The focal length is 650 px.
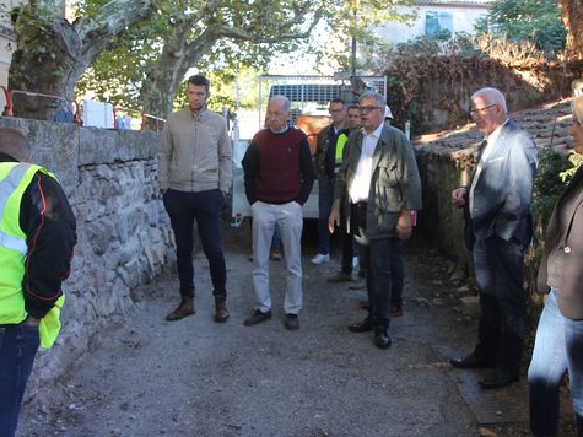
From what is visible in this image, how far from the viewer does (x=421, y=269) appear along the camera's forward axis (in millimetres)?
7440

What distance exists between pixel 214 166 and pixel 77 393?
210 cm

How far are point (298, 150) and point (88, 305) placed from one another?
2.02 metres

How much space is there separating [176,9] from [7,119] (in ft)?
34.9

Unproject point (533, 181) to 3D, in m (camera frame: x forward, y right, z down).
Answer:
(3.82, 1.42, -0.22)

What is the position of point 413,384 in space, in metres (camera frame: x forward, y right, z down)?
(4.18, 0.78, 1.06)

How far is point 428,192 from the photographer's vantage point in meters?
8.82

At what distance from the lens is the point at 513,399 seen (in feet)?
12.6

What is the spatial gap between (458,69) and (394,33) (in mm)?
21067

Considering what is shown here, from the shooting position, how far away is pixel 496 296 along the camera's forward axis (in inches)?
158

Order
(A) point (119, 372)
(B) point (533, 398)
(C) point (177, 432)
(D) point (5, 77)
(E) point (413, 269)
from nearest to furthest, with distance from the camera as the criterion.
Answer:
(B) point (533, 398) → (C) point (177, 432) → (A) point (119, 372) → (E) point (413, 269) → (D) point (5, 77)

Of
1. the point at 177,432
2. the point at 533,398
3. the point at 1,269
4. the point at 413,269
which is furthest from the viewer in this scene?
the point at 413,269

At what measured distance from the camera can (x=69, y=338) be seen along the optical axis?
427cm

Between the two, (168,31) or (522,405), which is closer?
(522,405)

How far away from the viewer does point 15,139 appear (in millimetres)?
2439

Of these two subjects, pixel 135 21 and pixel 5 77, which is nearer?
pixel 135 21

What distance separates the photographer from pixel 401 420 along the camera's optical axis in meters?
3.69

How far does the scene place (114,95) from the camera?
18446 millimetres

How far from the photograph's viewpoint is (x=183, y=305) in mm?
5496

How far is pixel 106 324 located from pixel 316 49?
629 inches

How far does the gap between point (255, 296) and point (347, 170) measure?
143 cm

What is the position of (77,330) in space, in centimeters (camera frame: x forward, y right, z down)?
(443, -144, 76)
